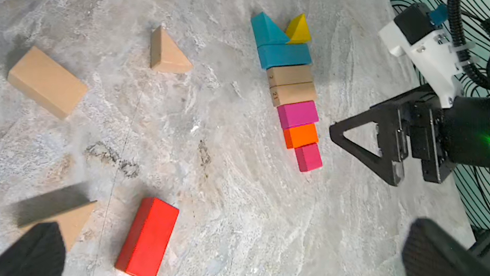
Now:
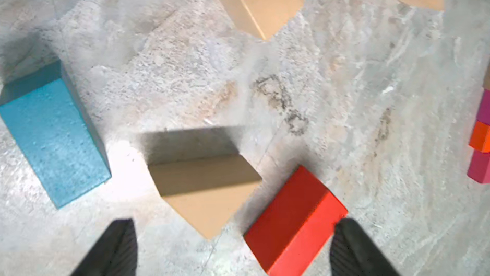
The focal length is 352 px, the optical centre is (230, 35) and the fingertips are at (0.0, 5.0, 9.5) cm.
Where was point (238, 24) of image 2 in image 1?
[57, 116]
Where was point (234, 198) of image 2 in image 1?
[94, 236]
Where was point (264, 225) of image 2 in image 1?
[125, 248]
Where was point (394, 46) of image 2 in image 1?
[185, 100]
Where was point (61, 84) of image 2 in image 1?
out of view
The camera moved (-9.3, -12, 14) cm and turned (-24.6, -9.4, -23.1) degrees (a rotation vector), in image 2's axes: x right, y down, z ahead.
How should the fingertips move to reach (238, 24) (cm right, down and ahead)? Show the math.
Match in image 1: (57, 116)
Lens distortion: small, but non-square pixels can throw off triangulation
Depth ≈ 18.5 cm
Right of the camera = (x - centre x) · depth / focal length = (238 - 230) · 18.5 / 352 = 0.4 cm
Down from the camera = (y - centre y) · depth / focal length = (24 - 35) · 18.5 / 352 = -0.6 cm
Offset = (right, down, depth) - fingertips = (0.4, -0.6, 18.5) - (0.0, 5.0, 9.5) = (0.4, -5.6, 9.0) cm
Would the fingertips close on that exact spot? no
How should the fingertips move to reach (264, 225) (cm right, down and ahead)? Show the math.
Match in image 1: (125, 248)
Lens distortion: small
Without the rotation = (125, 248) rotated by (24.6, 9.4, 23.1) degrees = (158, 38)
Shift in y = 38 - 225 = -187 px
Pixels from centre = 38 - 35 = 3 px
Depth = (focal length · move down - pixels from centre · move ahead) / shift = (352 · (-12) - 3 · 14) / (-187) = (-4224 - 42) / (-187) = -4266 / (-187) = 22.8 cm
Right of the camera ≈ 2.2 cm
Down from the camera ≈ 11.5 cm
Offset = (right, down, depth) - fingertips = (2.2, 11.5, 22.8) - (0.0, 5.0, 9.5) = (2.2, 6.5, 13.3) cm
Would the fingertips close on that exact spot? no
